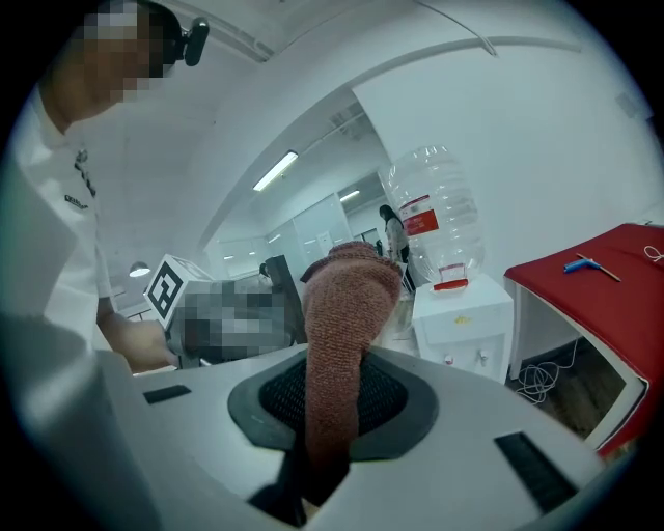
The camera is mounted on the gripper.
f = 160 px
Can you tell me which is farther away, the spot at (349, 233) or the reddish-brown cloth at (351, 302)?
spot at (349, 233)
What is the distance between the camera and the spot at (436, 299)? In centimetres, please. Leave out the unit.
45.0
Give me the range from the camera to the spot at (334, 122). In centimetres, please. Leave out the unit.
197.0
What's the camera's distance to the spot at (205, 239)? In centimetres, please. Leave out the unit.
224.3
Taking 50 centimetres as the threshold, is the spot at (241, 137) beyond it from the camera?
yes
